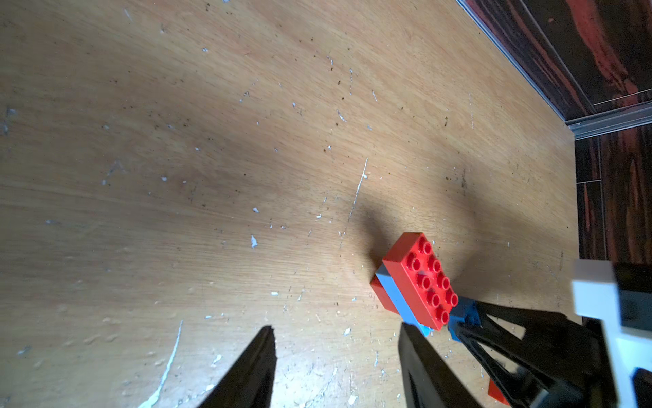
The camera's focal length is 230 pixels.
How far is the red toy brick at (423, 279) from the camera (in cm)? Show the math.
Real size ≈ 3.4 cm
Endpoints: (401, 293), (442, 269)
Size in the image = √((442 - 401)² + (293 - 269)²) = 48 px
Depth = focal length × real size / size in the image = 230 × 3.4 / 48 = 16.3 cm
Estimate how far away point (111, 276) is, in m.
0.124
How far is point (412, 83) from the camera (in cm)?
26.7
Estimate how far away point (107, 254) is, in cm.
12.3
